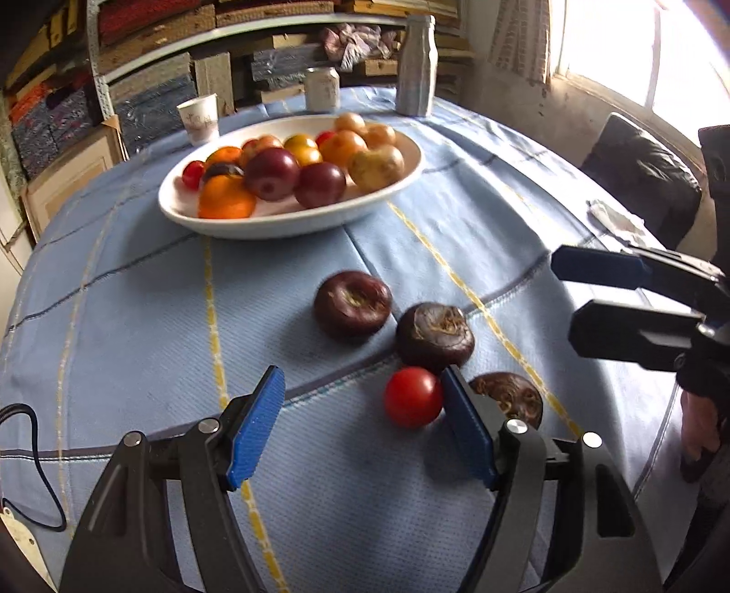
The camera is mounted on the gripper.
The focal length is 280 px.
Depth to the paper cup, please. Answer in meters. 0.325m.
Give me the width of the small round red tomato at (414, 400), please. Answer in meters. 0.024m.
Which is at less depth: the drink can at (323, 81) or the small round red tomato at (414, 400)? The small round red tomato.
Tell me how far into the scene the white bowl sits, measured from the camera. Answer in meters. 0.153m.
